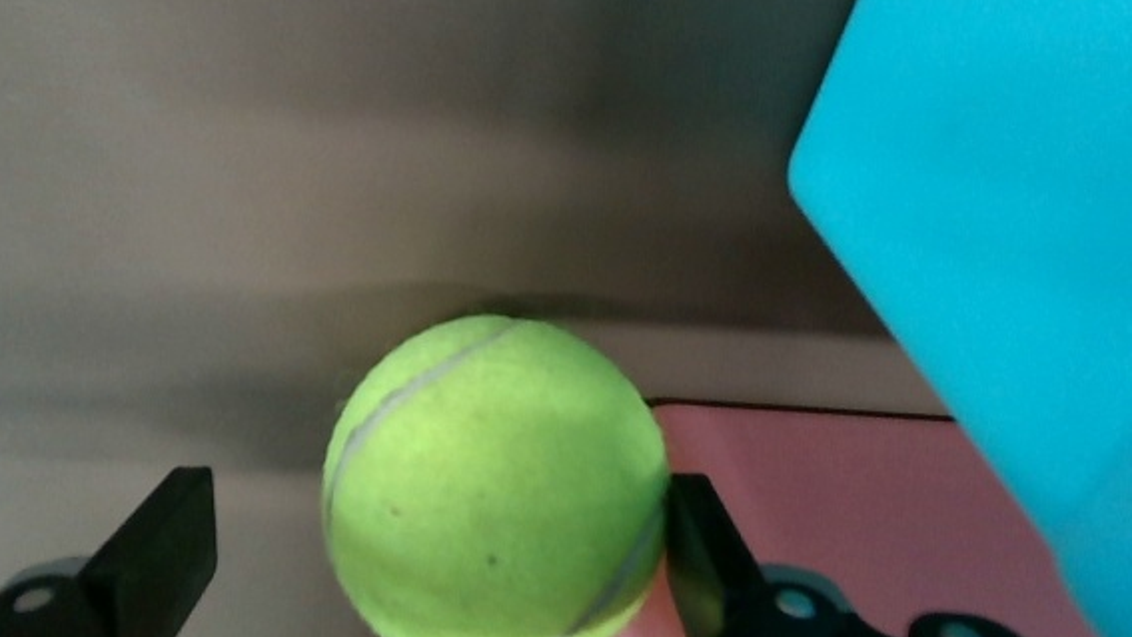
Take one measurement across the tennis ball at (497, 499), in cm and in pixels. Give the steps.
Physical size ≈ 6.2 cm
Edges: (324, 499), (663, 499)
Size in pixels = 663 - 324 = 339 px
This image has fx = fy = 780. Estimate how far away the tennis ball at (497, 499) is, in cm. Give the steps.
Distance = focal length × physical size / size in pixels = 780 × 6.2 / 339 = 14.3 cm
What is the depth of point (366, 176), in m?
0.148
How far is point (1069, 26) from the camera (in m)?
0.097
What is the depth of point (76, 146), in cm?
13.6
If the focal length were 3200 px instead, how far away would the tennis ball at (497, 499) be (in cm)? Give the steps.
Distance = focal length × physical size / size in pixels = 3200 × 6.2 / 339 = 58.5 cm
